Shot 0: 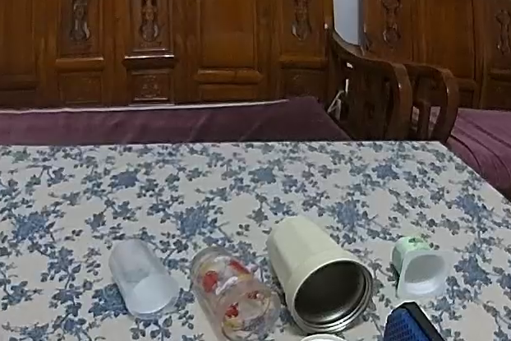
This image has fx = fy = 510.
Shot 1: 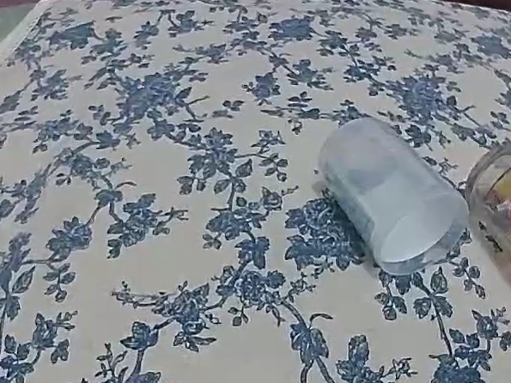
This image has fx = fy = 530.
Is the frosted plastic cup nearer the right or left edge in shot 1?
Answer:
Right.
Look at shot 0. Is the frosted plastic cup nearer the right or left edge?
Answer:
Left.
